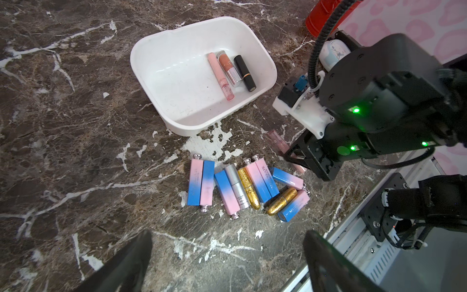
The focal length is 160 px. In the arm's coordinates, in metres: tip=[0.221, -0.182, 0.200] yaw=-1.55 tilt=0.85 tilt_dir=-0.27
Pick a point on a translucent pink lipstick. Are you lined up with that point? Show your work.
Translucent pink lipstick: at (277, 141)
Going straight down, the gripper lands at: (191, 217)
Error right in the image ≈ 0.178 m
Error up in the image ≈ 0.142 m
Image right, in the arm's axes = (cos(yaw), sin(yaw)) = (cos(-1.55), sin(-1.55)) = (0.021, -1.000)
Image up, in the arm's axes = (-sin(yaw), cos(yaw)) = (1.000, 0.021)
Move = error right × image right + error up × image up = 0.178 × (0.021, -1.000) + 0.142 × (1.000, 0.021) = (0.146, -0.175) m
New position = tip + move = (0.221, -0.182) + (0.146, -0.175) = (0.367, -0.357) m
Length of the move = √(0.146² + (-0.175)²) = 0.228 m
Lined up (within 0.02 m)? 0.228 ≥ 0.02, so no
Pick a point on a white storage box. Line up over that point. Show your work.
White storage box: at (177, 83)
Going straight down, the gripper lands at: (191, 217)
Error right in the image ≈ -0.043 m
Error up in the image ≈ 0.231 m
Image right, in the arm's axes = (cos(yaw), sin(yaw)) = (cos(-1.55), sin(-1.55)) = (0.021, -1.000)
Image up, in the arm's axes = (-sin(yaw), cos(yaw)) = (1.000, 0.021)
Move = error right × image right + error up × image up = -0.043 × (0.021, -1.000) + 0.231 × (1.000, 0.021) = (0.230, 0.048) m
New position = tip + move = (0.221, -0.182) + (0.230, 0.048) = (0.451, -0.134) m
Length of the move = √(0.230² + 0.048²) = 0.235 m
Lined up before the move (within 0.02 m)? 0.235 ≥ 0.02, so no
